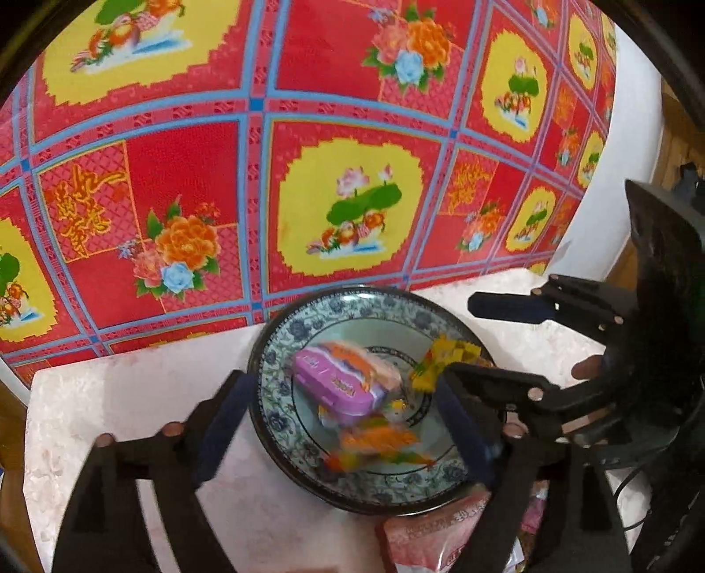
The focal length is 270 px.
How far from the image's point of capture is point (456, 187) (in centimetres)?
20.8

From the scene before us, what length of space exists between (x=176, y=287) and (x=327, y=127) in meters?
0.143

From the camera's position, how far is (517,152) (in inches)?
7.98

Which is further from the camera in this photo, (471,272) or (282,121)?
(471,272)

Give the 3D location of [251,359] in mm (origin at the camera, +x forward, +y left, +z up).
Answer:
(155, 54, -36)

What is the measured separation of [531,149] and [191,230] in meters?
0.330

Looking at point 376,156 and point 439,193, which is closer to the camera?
point 376,156

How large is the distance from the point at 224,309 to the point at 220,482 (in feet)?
0.413

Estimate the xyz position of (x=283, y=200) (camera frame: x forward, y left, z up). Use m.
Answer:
(0.158, 0.036, 0.062)

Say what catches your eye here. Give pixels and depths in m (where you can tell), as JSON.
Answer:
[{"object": "purple tin", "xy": [339, 384], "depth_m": 0.143}, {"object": "pink packet", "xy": [423, 538]}, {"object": "bowl", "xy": [282, 353], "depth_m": 0.174}]

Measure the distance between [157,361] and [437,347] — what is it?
19.8cm

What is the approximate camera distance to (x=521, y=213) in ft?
0.911

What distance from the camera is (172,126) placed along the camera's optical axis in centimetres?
9.6

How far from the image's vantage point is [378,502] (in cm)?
10.4

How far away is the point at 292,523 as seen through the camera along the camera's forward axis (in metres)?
0.102

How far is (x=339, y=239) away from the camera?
198 millimetres

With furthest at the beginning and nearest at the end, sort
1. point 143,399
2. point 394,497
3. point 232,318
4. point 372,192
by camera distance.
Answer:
point 232,318 → point 372,192 → point 143,399 → point 394,497

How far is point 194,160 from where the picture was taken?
4.55 inches
